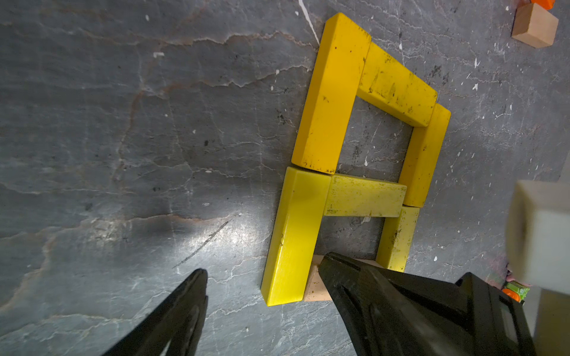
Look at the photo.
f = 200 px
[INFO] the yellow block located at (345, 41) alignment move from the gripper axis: 38 mm right; 99 mm up.
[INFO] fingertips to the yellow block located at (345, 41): 133 mm.
